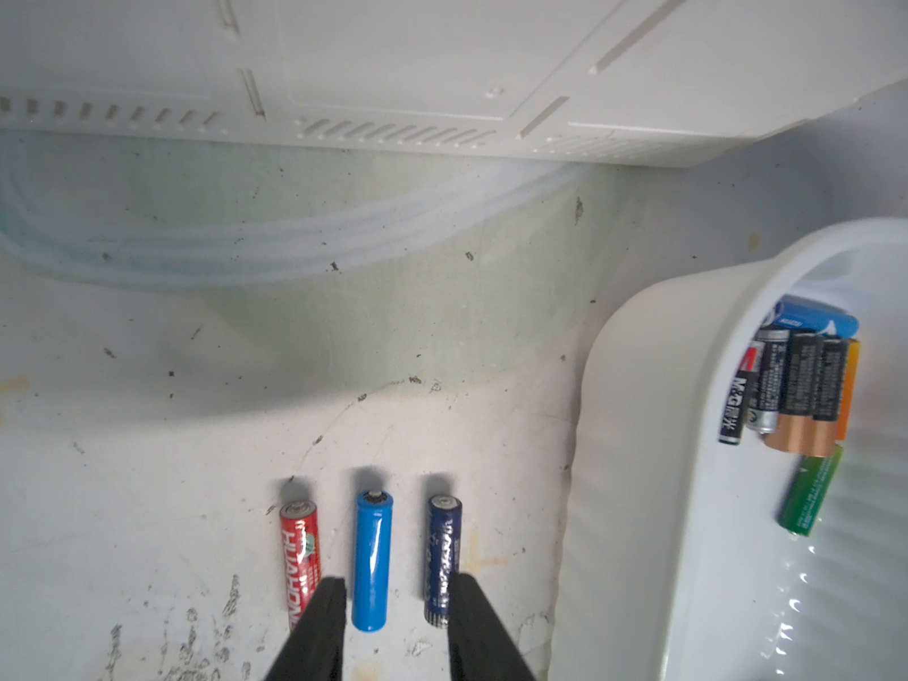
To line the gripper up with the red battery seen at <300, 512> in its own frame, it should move 35 millimetres left and 20 millimetres down.
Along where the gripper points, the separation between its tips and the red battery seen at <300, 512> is 38 millimetres.
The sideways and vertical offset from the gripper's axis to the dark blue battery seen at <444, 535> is 18 millimetres right and 34 millimetres down.
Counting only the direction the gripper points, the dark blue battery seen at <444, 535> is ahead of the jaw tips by 40 millimetres.
